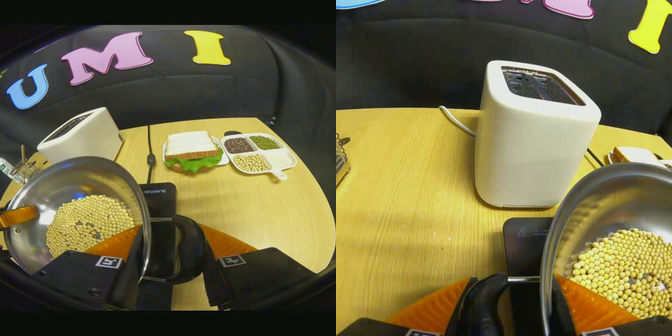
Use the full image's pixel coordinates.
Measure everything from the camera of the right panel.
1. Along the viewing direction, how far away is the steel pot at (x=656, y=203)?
roughly 21.1 cm
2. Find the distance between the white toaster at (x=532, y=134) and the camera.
roughly 19.8 cm
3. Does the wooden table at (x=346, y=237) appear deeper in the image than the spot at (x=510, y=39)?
no
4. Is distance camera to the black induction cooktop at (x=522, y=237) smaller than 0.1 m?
no
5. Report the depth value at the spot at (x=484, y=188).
roughly 26.5 cm
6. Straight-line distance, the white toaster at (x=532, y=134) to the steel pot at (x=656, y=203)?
roughly 17.0 cm
